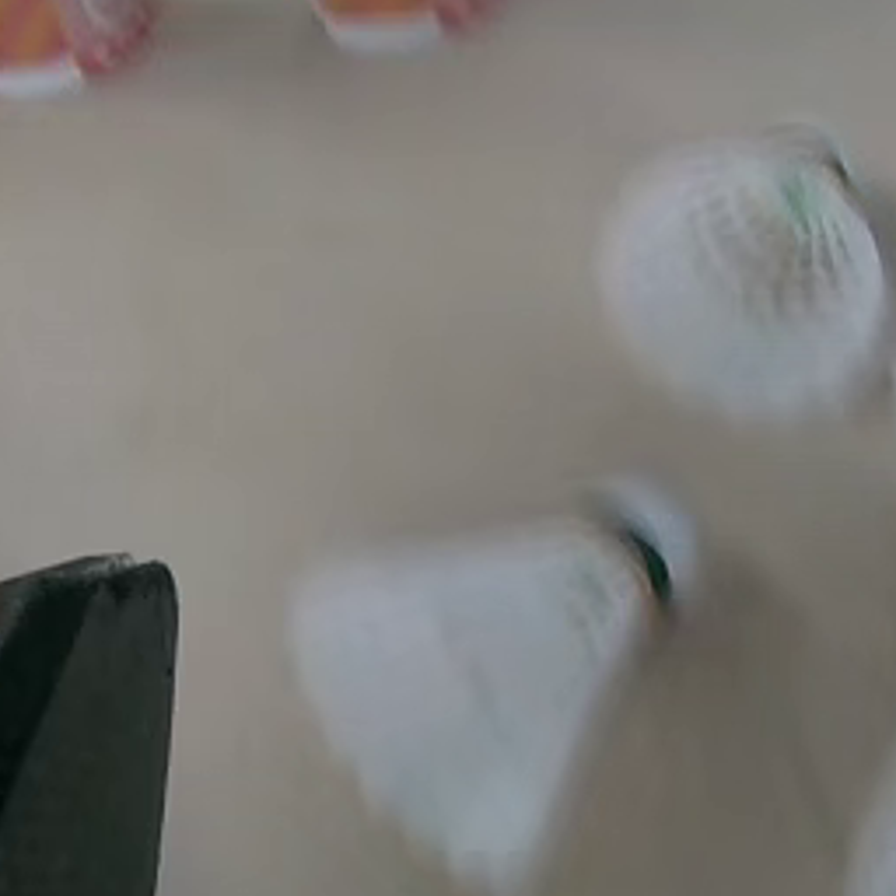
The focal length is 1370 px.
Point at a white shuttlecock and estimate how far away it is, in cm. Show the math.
Position in the image: (743, 281)
Edges: (610, 308), (881, 256)
Size in pixels = sqrt((881 - 610)^2 + (308 - 256)^2) = 276 px
Physical size: about 6.4 cm
Distance from the camera = focal length * physical size / size in pixels = 1370 * 6.4 / 276 = 31.8 cm
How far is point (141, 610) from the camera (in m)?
0.092
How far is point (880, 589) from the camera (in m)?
0.259
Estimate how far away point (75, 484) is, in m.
0.324
